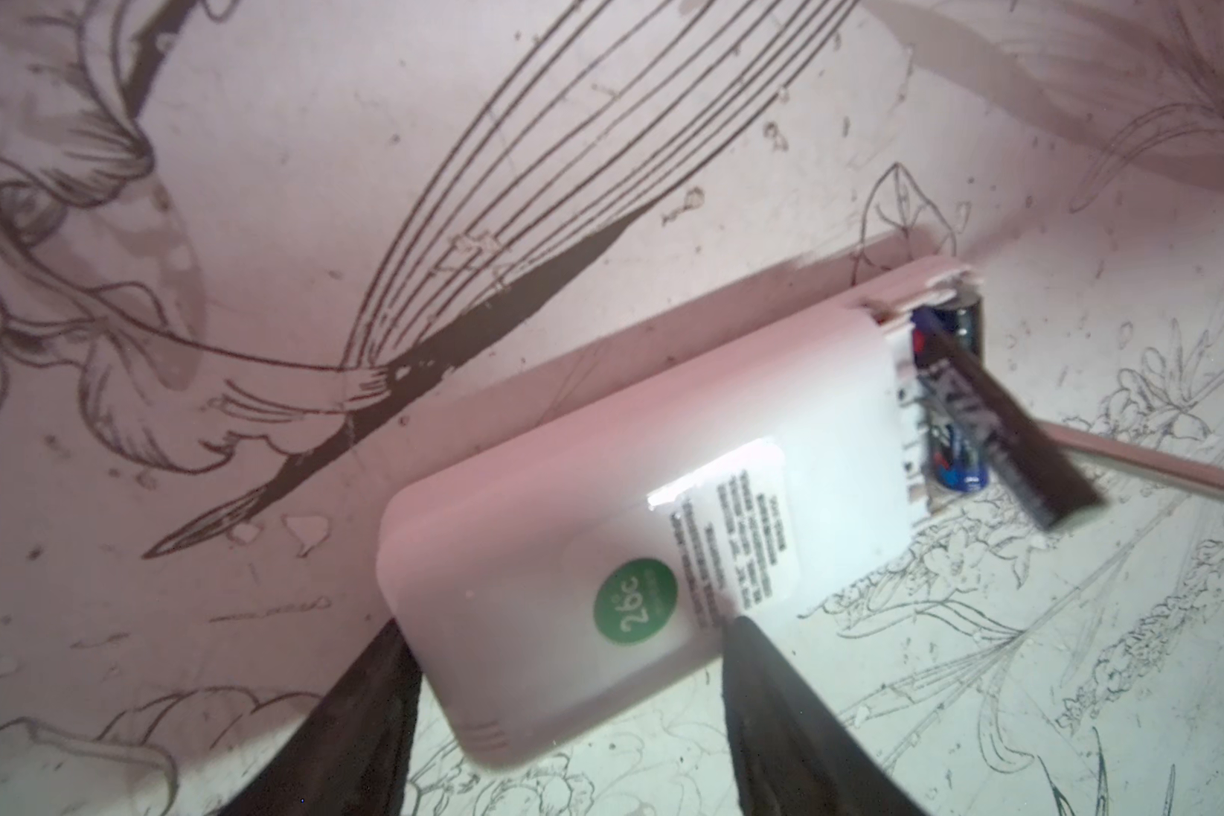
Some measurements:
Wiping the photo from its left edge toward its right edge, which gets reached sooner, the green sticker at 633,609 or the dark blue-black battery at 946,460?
the green sticker
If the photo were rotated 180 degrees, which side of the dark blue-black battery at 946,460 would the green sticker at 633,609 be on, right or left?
right
